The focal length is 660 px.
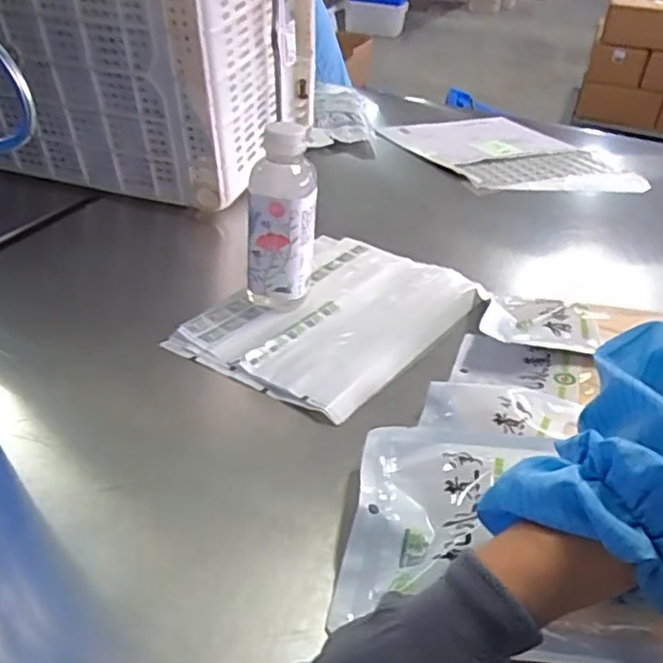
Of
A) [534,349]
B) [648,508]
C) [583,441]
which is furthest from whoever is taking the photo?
[534,349]

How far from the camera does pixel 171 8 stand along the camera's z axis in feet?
2.25

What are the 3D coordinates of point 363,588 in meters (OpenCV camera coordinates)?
(0.020, 0.161, 0.415)

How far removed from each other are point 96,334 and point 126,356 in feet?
0.18

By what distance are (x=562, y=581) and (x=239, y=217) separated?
0.69 meters

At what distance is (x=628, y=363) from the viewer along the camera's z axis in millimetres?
346

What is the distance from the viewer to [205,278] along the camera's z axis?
90.9 centimetres

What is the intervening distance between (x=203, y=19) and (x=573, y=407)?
20.86 inches

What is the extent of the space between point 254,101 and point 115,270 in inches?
11.15

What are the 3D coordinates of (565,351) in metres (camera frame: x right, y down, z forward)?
(0.211, 0.018, 0.596)

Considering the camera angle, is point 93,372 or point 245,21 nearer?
point 245,21

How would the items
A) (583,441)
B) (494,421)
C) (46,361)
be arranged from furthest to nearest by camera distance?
(46,361) > (494,421) > (583,441)

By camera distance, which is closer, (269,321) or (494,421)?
(494,421)

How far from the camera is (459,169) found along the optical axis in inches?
42.94

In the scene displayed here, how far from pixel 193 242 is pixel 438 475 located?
0.54 metres

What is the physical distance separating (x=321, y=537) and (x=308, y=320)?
0.26 meters

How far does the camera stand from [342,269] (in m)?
0.76

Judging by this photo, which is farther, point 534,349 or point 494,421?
point 534,349

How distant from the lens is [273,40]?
2.650ft

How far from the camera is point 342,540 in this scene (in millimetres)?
456

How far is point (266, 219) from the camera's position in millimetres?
634

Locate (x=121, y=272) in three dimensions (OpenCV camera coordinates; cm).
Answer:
(-27.7, -7.8, 86.3)

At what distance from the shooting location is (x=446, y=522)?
0.43m
